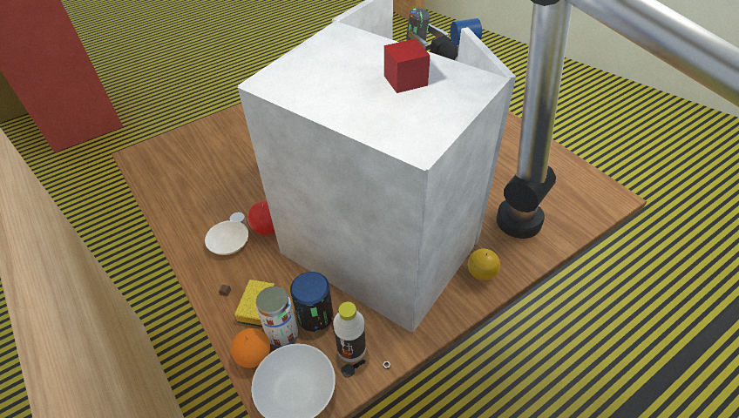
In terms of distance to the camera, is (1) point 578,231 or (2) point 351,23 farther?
(1) point 578,231

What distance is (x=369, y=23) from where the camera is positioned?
1.015 meters

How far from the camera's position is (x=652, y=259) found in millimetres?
2014

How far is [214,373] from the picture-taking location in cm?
172.8

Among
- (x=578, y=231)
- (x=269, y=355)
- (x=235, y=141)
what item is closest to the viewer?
(x=269, y=355)

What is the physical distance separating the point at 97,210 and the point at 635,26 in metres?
2.279

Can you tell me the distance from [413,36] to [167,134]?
0.789 meters

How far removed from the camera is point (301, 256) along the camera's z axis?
1061 mm

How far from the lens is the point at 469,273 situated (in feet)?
3.519

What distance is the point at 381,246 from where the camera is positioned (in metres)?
0.839

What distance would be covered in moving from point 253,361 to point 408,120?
0.522 m

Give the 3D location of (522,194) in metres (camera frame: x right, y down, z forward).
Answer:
(0.326, -0.031, 1.045)

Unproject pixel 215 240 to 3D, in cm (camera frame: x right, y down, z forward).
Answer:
(-35.7, 7.4, 113.9)

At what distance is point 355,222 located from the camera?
84.1 cm

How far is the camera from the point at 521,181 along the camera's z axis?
3.383 ft

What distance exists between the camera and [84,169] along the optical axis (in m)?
2.460

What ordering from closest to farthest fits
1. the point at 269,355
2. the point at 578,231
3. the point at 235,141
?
the point at 269,355 → the point at 578,231 → the point at 235,141

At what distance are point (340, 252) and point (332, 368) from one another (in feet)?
0.703

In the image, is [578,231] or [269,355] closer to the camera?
[269,355]

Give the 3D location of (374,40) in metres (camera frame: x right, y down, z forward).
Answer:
(0.009, -0.303, 0.883)

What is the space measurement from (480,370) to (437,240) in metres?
1.050

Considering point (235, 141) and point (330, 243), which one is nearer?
point (330, 243)

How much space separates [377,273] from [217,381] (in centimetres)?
107.9
